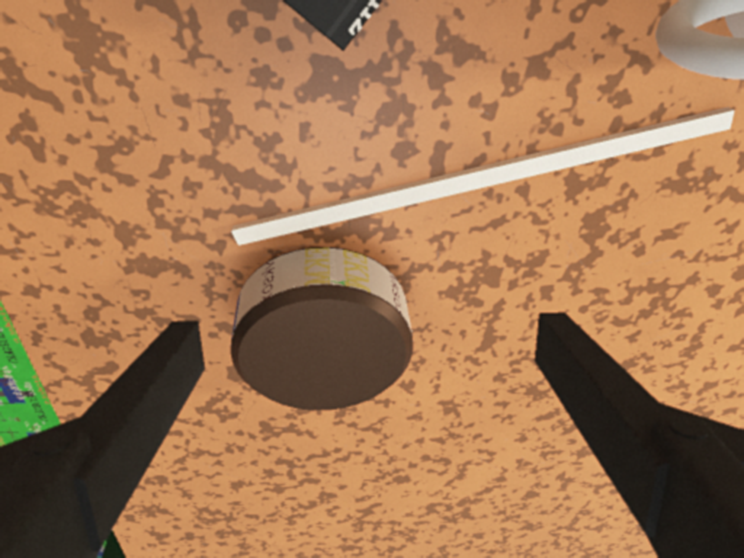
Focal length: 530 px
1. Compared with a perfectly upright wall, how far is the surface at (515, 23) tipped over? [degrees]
90 deg
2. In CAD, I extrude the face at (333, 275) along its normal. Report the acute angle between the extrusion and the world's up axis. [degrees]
90 deg
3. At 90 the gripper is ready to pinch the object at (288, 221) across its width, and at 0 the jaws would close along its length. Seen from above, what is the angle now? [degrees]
12 deg
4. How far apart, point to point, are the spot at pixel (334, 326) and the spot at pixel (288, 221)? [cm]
5 centimeters
